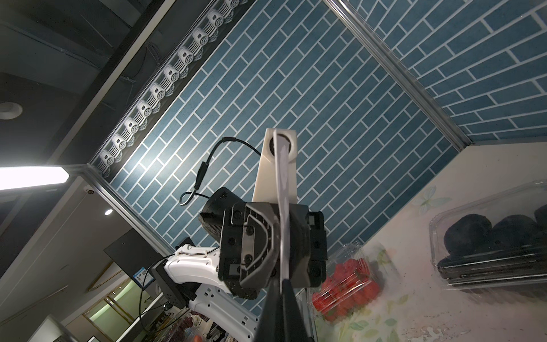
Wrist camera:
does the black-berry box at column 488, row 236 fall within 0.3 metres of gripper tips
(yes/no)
No

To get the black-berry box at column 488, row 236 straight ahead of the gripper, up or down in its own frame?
Down

